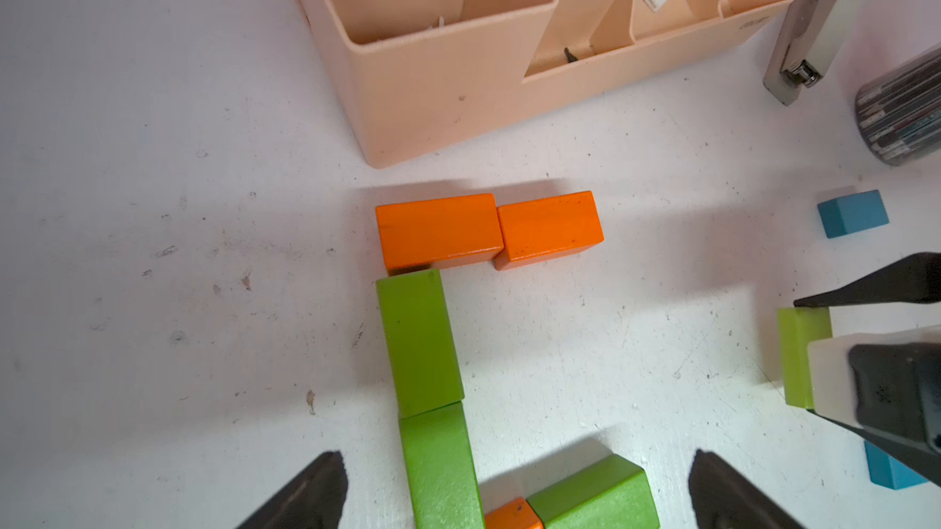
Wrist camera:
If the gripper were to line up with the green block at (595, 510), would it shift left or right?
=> Right.
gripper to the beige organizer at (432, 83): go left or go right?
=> Left.
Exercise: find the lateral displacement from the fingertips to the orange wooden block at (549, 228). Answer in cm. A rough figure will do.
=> Right by 2 centimetres.
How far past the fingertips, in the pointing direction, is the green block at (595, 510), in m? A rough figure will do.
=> 0.04 metres.
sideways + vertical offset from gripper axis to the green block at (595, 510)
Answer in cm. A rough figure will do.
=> Right by 4 centimetres, then down by 9 centimetres.
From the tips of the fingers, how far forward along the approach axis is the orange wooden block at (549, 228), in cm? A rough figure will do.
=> 12 centimetres.
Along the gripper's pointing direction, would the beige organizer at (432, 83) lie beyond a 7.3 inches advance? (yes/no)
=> No.
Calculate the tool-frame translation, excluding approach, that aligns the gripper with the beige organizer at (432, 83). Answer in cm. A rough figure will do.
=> Left by 3 centimetres, then up by 9 centimetres.
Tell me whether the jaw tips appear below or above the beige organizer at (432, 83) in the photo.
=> Below.
